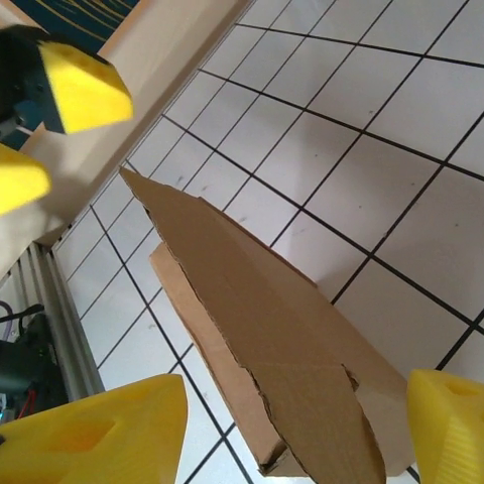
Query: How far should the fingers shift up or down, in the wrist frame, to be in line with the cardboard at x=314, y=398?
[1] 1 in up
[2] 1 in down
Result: 2
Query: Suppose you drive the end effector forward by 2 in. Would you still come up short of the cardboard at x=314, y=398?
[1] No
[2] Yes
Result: 1
